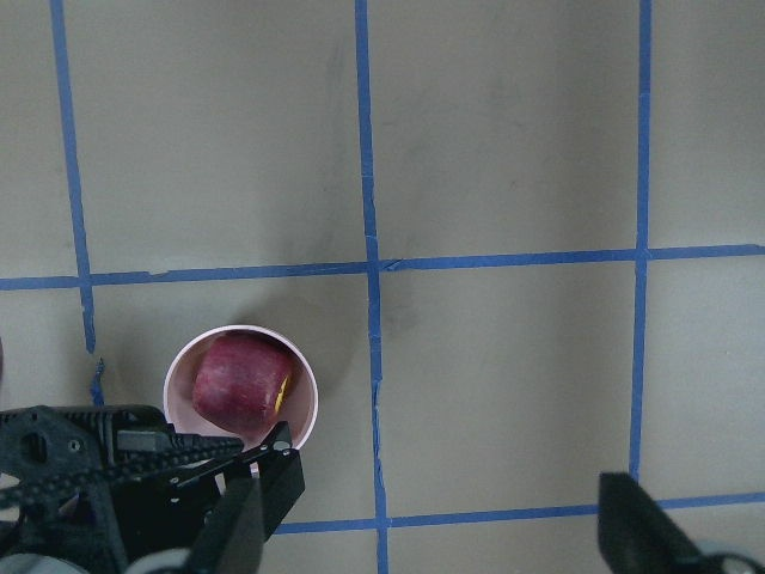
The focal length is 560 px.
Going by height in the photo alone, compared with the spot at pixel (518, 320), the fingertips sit lower.
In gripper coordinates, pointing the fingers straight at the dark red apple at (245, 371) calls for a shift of 11.9 centimetres left and 3.1 centimetres down.
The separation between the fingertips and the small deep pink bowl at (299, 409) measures 29.7 centimetres.
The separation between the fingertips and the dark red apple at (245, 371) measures 28.0 centimetres.
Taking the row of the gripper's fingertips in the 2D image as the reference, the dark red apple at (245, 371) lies above it.
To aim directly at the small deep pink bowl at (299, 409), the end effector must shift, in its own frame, down.
